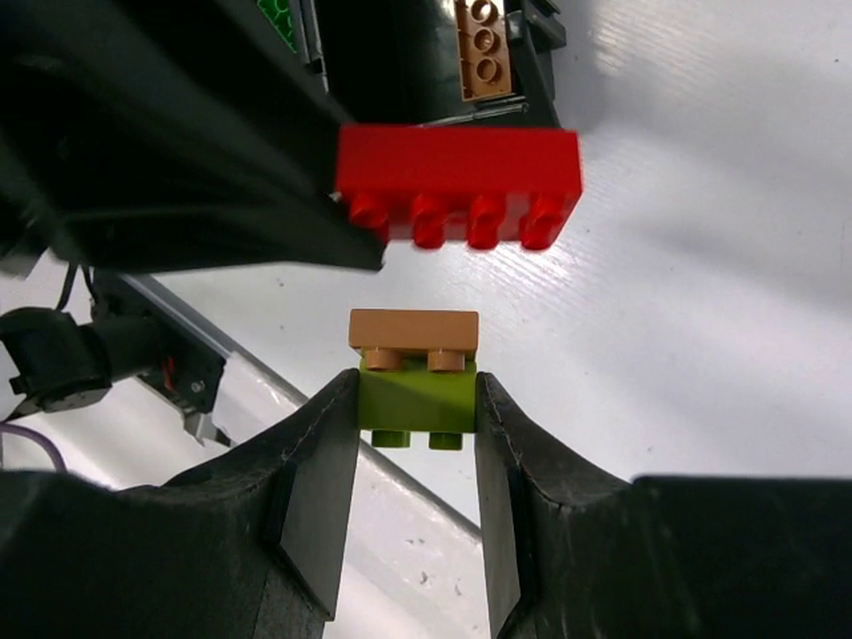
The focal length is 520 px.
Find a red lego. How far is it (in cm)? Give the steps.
Position in the image: (459, 172)
Opposite edges: (336, 185), (582, 190)
Size in the image = √((582 - 336)² + (190 - 185)²) = 246 px
Real size ≈ 6.2 cm
Depth = focal length × real size / size in the image = 520 × 6.2 / 246 = 13.1 cm
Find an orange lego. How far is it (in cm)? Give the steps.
Position in the image: (414, 332)
Opposite edges: (349, 338), (476, 341)
Size in the image = √((476 - 349)² + (341 - 338)²) = 127 px
Real size ≈ 3.1 cm
Depth = focal length × real size / size in the image = 520 × 3.1 / 127 = 12.7 cm
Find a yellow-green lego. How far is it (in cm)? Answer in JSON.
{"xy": [416, 400], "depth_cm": 13.4}
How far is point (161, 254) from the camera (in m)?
0.14
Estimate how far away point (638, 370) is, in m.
0.32
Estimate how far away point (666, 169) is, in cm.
28.0
